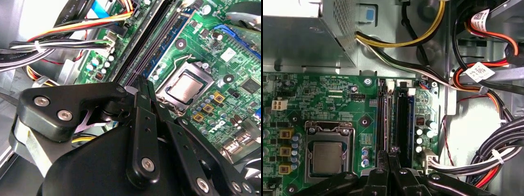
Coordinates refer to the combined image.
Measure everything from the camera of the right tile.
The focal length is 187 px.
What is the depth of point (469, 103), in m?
0.223
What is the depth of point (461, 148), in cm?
22.0
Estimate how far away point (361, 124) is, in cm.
20.2
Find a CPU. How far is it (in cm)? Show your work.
Position in the image: (327, 158)
Edges: (327, 141), (327, 174)
Size in pixels = 174 - 141 = 33 px
Physical size ≈ 3.4 cm
Depth = focal length * physical size / size in pixels = 187 * 3.4 / 33 = 19.3 cm
